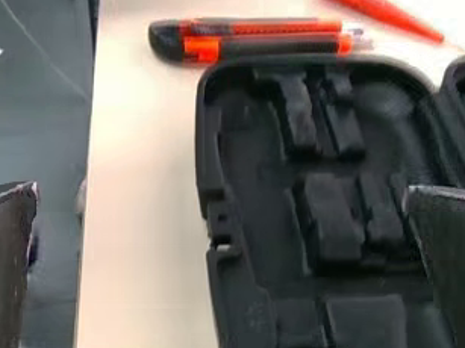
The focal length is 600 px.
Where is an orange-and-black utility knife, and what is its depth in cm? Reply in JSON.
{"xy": [202, 43], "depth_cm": 39.5}
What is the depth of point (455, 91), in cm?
34.6
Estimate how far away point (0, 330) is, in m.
0.08
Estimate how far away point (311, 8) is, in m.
0.46
